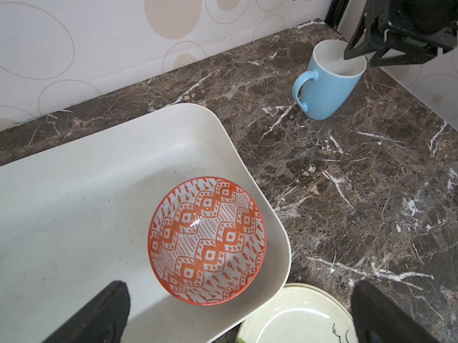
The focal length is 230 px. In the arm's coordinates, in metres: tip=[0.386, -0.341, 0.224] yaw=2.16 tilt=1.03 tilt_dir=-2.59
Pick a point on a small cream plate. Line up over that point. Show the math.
Small cream plate: at (299, 332)
Where the gripper would land: (226, 310)
Error right in the image ≈ 0.084 m
Error up in the image ≈ -0.020 m
Image right, in the arm's axes = (cos(yaw), sin(yaw)) = (cos(2.16), sin(2.16)) = (-0.556, 0.831)
Image up, in the arm's axes = (-sin(yaw), cos(yaw)) = (-0.831, -0.556)
Move = error right × image right + error up × image up = 0.084 × (-0.556, 0.831) + (-0.020) × (-0.831, -0.556) = (-0.030, 0.081) m
Goal = tip + move = (0.386, -0.341) + (-0.030, 0.081) = (0.356, -0.260) m
Distance to move = √((-0.030)² + 0.081²) = 0.086 m
Already lined up (within 0.02 m)? 0.086 ≥ 0.02, so no
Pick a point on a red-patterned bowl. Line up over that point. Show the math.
Red-patterned bowl: at (207, 225)
Where the gripper would land: (226, 310)
Error right in the image ≈ -0.027 m
Error up in the image ≈ 0.083 m
Image right, in the arm's axes = (cos(yaw), sin(yaw)) = (cos(2.16), sin(2.16)) = (-0.556, 0.831)
Image up, in the arm's axes = (-sin(yaw), cos(yaw)) = (-0.831, -0.556)
Move = error right × image right + error up × image up = -0.027 × (-0.556, 0.831) + 0.083 × (-0.831, -0.556) = (-0.054, -0.069) m
Goal = tip + move = (0.386, -0.341) + (-0.054, -0.069) = (0.332, -0.410) m
Distance to move = √((-0.054)² + (-0.069)²) = 0.088 m
Already lined up (within 0.02 m)? 0.088 ≥ 0.02, so no
